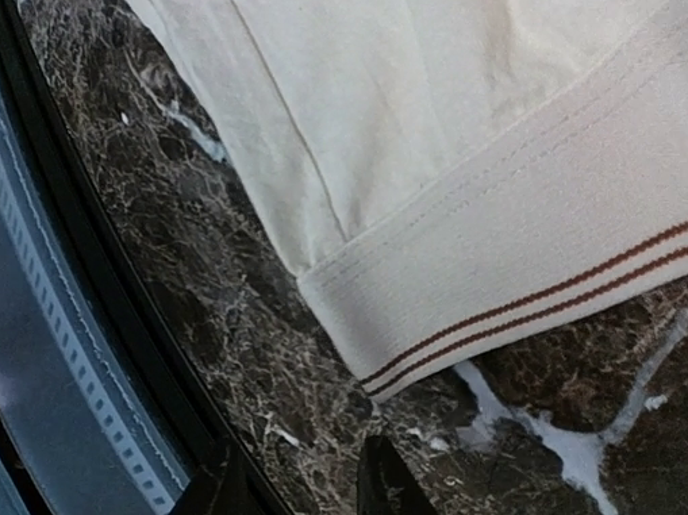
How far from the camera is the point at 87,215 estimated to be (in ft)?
0.630

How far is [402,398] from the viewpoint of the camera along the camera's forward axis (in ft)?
0.395

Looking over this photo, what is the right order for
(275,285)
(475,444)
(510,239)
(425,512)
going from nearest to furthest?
1. (425,512)
2. (510,239)
3. (475,444)
4. (275,285)

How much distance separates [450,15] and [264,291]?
0.305 ft

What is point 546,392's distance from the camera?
3.84 inches

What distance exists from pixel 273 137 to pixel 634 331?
0.092 meters

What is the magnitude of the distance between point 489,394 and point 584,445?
27mm

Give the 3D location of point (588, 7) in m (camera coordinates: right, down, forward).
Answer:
(0.045, -0.044, 0.068)

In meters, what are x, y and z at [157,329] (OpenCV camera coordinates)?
(-0.076, 0.030, 0.178)

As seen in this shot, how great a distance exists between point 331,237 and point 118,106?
114mm

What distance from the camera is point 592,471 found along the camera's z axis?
9.5 centimetres

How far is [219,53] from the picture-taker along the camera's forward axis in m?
0.109

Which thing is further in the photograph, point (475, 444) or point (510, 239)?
point (475, 444)

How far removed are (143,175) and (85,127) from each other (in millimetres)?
50

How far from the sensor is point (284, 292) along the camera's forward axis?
133 millimetres

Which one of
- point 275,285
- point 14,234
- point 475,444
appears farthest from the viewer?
point 14,234

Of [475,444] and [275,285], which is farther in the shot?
[275,285]

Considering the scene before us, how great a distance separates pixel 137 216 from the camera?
0.167m

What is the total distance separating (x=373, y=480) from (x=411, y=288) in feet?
0.138

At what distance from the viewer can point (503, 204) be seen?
88 mm

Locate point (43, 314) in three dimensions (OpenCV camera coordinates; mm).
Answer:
(-188, 37, 248)

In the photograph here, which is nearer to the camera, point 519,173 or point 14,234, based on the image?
point 519,173

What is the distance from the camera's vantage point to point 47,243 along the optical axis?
21.4 centimetres
